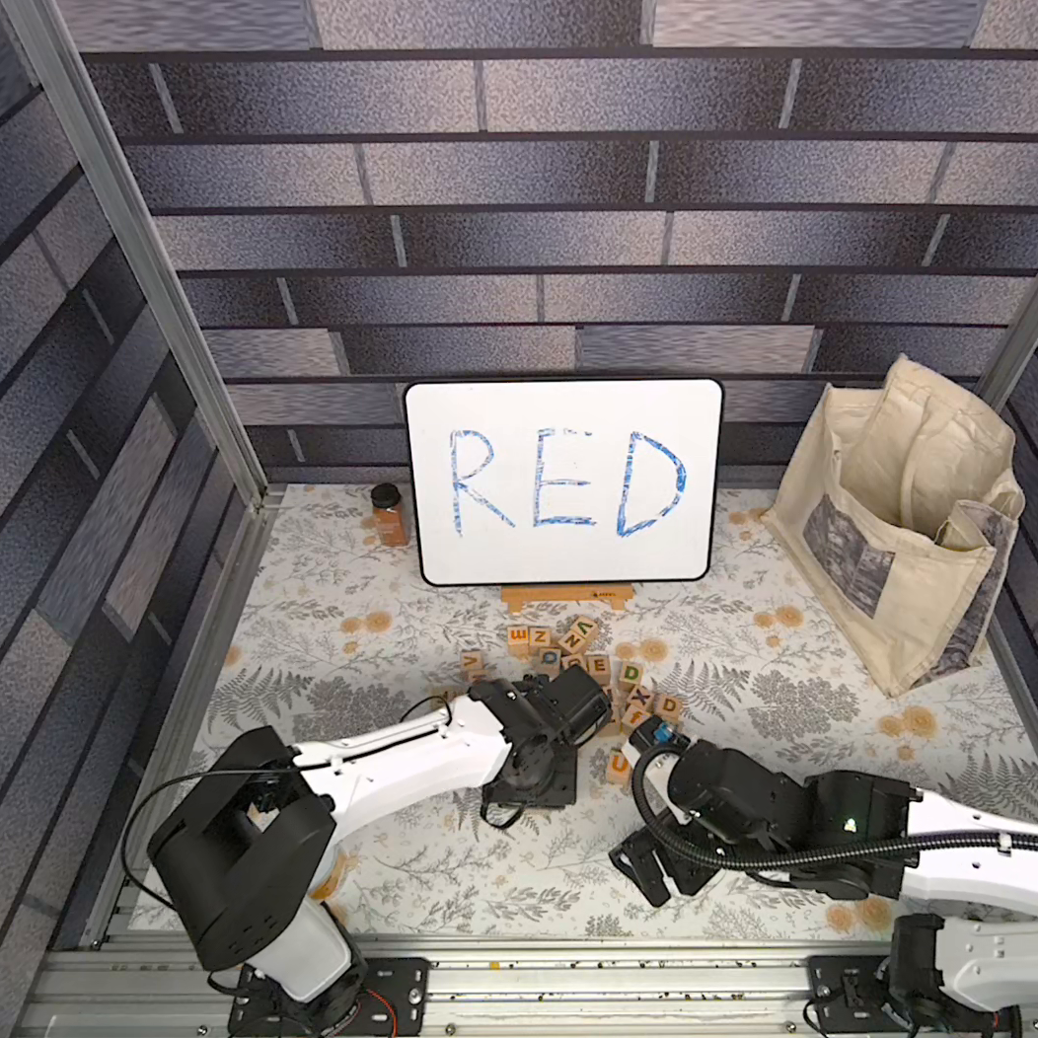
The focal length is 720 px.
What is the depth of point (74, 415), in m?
0.81
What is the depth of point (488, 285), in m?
1.00
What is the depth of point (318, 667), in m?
1.01
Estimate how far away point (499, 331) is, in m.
1.05
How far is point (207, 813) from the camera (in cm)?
46.3
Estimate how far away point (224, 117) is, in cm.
82.5
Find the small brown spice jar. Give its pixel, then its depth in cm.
(390, 516), 110.0 cm
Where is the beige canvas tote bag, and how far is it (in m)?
(897, 500), 1.055 m
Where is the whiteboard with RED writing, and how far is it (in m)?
(515, 481), 0.979 m
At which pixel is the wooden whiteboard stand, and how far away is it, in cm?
(515, 595), 104.7 cm
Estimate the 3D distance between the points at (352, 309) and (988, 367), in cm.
94.4
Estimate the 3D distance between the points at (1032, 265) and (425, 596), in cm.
96.6
